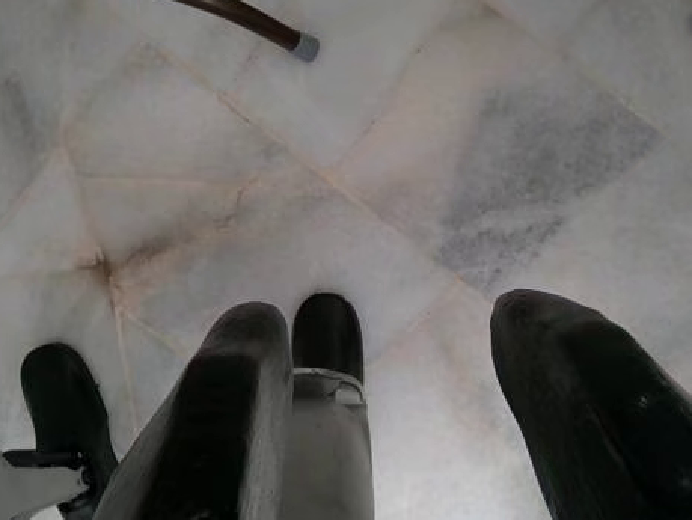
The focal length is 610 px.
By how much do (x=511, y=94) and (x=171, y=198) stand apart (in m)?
0.375

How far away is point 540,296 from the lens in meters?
0.096

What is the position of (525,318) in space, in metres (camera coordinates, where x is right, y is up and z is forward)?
(0.026, -0.008, 0.088)

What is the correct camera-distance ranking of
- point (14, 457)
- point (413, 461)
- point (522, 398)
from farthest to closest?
point (413, 461), point (14, 457), point (522, 398)

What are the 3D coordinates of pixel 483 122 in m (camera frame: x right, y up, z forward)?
(0.144, 0.143, 0.637)

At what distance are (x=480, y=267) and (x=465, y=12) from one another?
268 mm

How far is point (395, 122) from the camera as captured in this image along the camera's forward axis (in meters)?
0.639

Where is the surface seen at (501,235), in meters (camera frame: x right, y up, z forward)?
(0.161, 0.025, 0.635)

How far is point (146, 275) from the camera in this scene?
641mm

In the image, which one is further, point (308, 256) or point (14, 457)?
point (308, 256)

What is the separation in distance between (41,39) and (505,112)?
505 millimetres

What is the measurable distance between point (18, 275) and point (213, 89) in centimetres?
28.7

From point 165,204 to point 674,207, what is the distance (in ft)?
1.743

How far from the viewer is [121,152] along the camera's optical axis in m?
0.645

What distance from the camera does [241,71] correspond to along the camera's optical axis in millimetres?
644

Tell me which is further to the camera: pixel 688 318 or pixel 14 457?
pixel 688 318

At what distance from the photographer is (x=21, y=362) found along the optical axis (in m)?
0.641

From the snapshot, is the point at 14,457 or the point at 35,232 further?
the point at 35,232

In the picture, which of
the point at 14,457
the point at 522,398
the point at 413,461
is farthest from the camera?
the point at 413,461

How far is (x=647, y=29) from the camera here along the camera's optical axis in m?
0.636

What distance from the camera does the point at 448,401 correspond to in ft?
2.073

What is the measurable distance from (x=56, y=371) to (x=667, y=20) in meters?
0.725

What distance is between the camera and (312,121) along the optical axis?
64.2 cm
